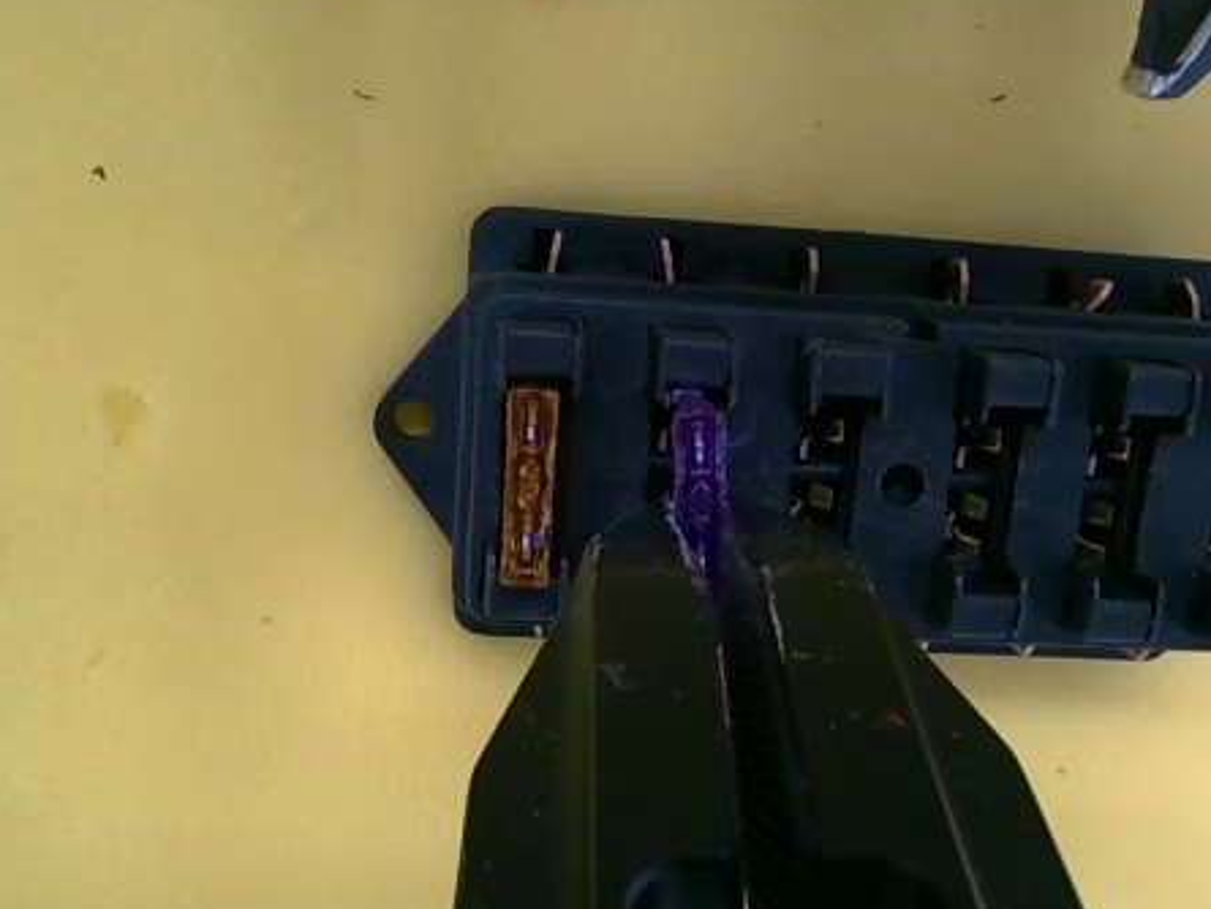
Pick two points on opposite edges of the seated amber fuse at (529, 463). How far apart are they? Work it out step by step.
Physical size: about 2.1 cm
Edges: (524, 587), (533, 388)
Apparent size = sqrt((533 - 524)^2 + (587 - 388)^2) = 199 px
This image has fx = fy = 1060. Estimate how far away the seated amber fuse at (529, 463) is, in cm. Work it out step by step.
Distance from the camera = focal length * physical size / apparent size = 1060 * 2.1 / 199 = 11.2 cm
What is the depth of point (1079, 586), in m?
0.118
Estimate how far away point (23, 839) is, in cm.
12.9
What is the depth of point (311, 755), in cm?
13.2
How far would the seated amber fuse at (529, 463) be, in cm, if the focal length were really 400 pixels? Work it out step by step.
Distance from the camera = focal length * physical size / apparent size = 400 * 2.1 / 199 = 4.2 cm
